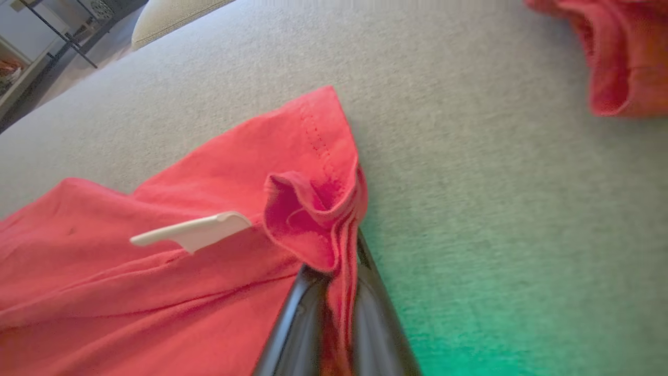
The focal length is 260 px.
**Find which of pixel [482, 283] and pixel [44, 184] lies farther from the camera.**
pixel [44, 184]

**depth of pixel [504, 144]**
roughly 10.6 centimetres

**I'd like the distance from the camera to pixel [586, 190].**
roughly 8.8 centimetres

**For this image, determine the depth of pixel [607, 255].**
roughly 7.8 centimetres

**Report the depth value at pixel [417, 210].**
roughly 10.7 centimetres

**What's the depth of pixel [571, 187] in this frame?**
roughly 9.1 centimetres

